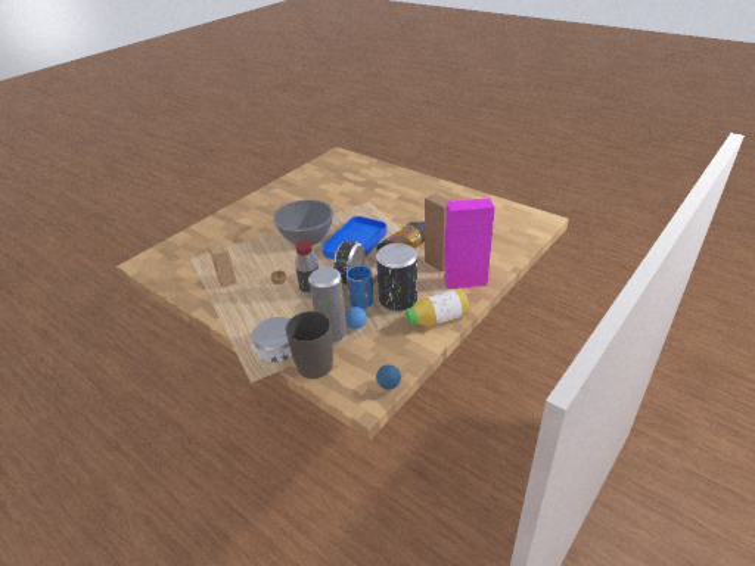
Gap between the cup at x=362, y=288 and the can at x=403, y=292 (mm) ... 9 mm
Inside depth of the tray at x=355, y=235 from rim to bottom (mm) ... 16 mm
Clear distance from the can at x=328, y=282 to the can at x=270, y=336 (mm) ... 29 mm
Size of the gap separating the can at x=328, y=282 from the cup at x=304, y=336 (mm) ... 16 mm
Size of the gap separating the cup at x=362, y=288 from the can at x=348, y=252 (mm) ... 11 mm
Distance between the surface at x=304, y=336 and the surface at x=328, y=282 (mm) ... 109 mm
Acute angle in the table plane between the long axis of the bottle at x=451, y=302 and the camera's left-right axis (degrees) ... 20°
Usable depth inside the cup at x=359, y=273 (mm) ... 63 mm
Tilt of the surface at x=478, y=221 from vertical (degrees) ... 0°
